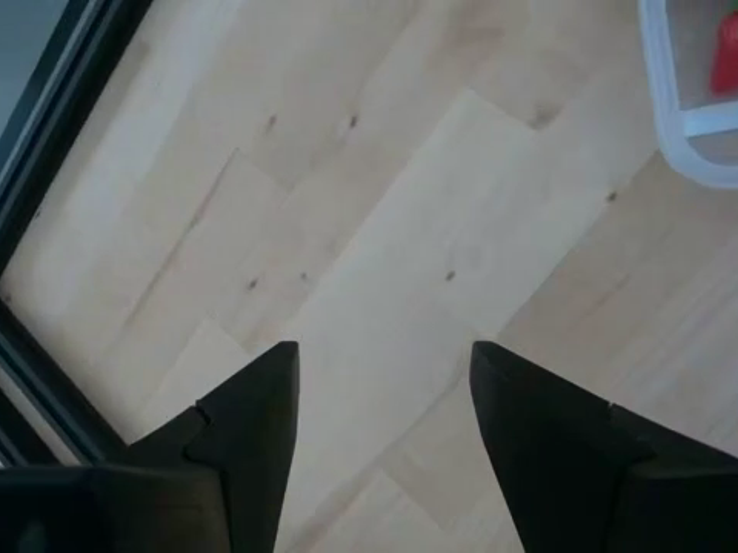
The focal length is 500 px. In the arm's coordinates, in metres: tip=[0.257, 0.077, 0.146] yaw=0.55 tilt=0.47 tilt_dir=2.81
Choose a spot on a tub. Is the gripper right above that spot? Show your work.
Tub: at (732, 106)
Where the gripper would land: (458, 319)
Gap right in the picture ~ 0.120 m
Gap up in the picture ~ 0.096 m
Picture right, in the arm's axes = (cos(yaw), sin(yaw)) = (cos(0.55), sin(0.55)) = (0.853, 0.523)
Picture up, in the arm's axes = (-sin(yaw), cos(yaw)) = (-0.523, 0.853)
Move = gap right * picture right + gap up * picture up = 0.120 * (0.853, 0.523) + 0.096 * (-0.523, 0.853) = (0.052, 0.145) m
Goal = tip + move = (0.257, 0.077) + (0.052, 0.145) = (0.309, 0.222) m
Distance to move = sqrt(0.052**2 + 0.145**2) = 0.154 m
Lined up (within 0.02 m)? 0.154 >= 0.02, so no
